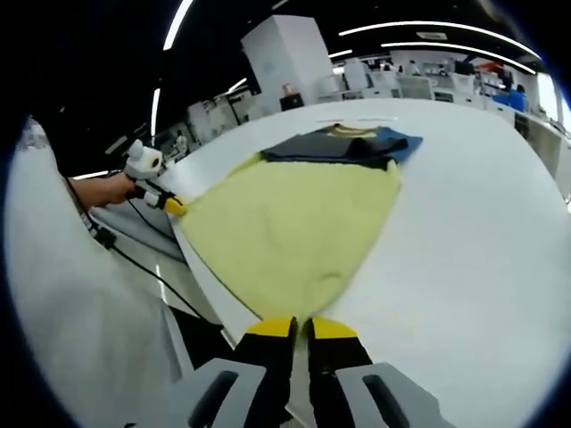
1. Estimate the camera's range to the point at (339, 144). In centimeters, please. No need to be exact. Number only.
32
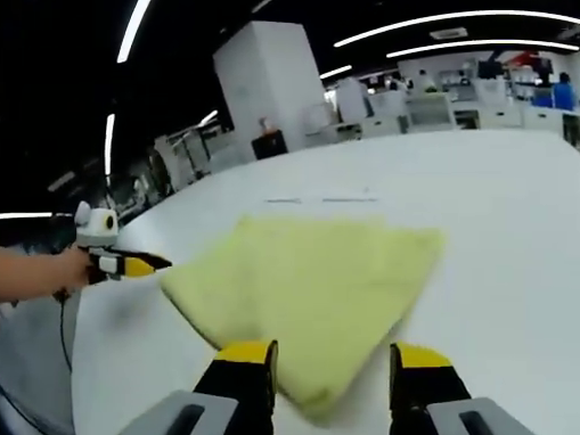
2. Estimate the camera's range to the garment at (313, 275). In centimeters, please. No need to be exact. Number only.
23
